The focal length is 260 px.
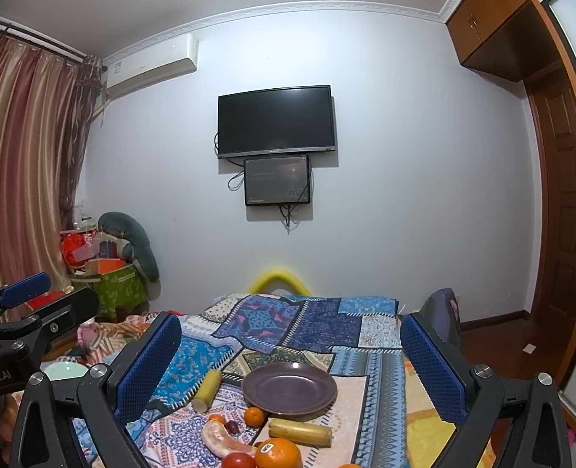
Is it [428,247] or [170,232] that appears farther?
[170,232]

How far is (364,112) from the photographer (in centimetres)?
147.0

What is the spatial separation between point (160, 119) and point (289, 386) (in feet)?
6.194

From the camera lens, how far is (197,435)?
0.328 metres

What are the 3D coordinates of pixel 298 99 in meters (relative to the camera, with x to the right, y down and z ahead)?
(0.062, -0.822, 1.446)

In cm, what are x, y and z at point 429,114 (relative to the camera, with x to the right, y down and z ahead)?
(93.6, -80.7, 141.6)

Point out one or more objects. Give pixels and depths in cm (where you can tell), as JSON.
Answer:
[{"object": "tomato", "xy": [239, 466]}, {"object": "stickered orange", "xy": [278, 457], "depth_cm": 25.4}, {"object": "empty purple plate", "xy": [289, 390], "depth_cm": 47.0}]

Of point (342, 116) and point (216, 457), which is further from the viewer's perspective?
point (342, 116)

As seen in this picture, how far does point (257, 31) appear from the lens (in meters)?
1.479

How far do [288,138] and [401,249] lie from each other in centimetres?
97.0

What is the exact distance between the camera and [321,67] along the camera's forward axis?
1.467 metres

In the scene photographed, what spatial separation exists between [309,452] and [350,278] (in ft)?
4.365

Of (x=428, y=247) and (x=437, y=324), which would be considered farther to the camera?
(x=428, y=247)

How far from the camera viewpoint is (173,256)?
66.76 inches

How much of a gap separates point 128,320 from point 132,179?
1101mm

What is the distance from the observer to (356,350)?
625 millimetres

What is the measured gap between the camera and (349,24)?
140.1 cm

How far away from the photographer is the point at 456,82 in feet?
4.451
